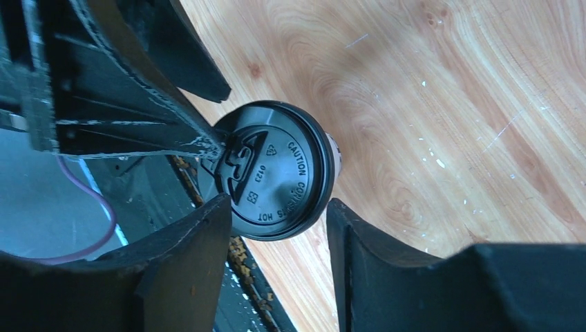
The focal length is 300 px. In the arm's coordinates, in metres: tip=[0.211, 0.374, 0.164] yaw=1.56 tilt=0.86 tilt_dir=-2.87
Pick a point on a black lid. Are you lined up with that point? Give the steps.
Black lid: pixel (273, 169)
Where the gripper would land, going straight down: (294, 192)
Offset right in the picture ≈ -0.012 m
Offset up in the picture ≈ 0.014 m
Picture right, in the arm's axes = (cos(yaw), sin(yaw)) = (cos(1.56), sin(1.56)) = (0.011, 1.000)
Picture up, in the arm's axes = (-sin(yaw), cos(yaw)) = (-1.000, 0.011)
Move = offset right × picture right + offset up × picture up = -0.012 × (0.011, 1.000) + 0.014 × (-1.000, 0.011) = (-0.014, -0.012) m
Target = tip + move = (0.211, 0.374) + (-0.014, -0.012) = (0.197, 0.362) m
Distance to move = √((-0.014)² + (-0.012)²) = 0.018 m
Lined up (within 0.02 m)? 0.018 < 0.02, so yes
